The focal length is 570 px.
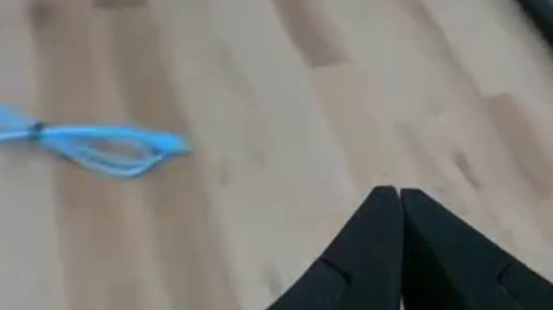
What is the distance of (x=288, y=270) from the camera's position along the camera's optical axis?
13.13 inches

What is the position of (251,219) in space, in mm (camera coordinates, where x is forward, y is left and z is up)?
(348, 13, -38)

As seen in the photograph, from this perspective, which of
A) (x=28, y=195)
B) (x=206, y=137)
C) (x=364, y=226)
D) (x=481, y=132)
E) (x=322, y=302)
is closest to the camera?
(x=322, y=302)

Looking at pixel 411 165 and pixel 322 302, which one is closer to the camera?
pixel 322 302

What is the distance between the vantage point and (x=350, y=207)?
0.361 metres

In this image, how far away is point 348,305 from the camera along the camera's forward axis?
6.3 centimetres

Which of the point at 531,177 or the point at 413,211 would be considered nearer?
the point at 413,211

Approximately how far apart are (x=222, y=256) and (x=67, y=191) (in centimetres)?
9.6

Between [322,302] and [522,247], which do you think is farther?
[522,247]

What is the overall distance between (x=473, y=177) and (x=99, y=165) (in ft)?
0.795

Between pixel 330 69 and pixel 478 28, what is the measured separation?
5.90 inches

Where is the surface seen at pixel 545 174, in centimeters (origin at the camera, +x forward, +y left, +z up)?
(39.6, -19.5, -1.4)

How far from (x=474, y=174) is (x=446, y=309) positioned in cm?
33.8

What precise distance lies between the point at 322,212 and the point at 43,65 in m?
0.206

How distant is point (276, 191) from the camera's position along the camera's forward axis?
36.1cm

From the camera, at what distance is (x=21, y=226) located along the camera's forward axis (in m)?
0.329

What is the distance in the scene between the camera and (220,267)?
0.330m

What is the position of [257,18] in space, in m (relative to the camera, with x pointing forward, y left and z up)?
(0.442, 0.014, 0.106)

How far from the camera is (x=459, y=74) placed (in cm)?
44.0

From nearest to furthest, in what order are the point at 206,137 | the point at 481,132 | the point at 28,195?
the point at 28,195, the point at 206,137, the point at 481,132

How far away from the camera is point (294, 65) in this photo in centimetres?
42.1

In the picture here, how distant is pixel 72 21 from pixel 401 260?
389 mm

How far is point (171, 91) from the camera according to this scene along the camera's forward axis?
0.393 meters
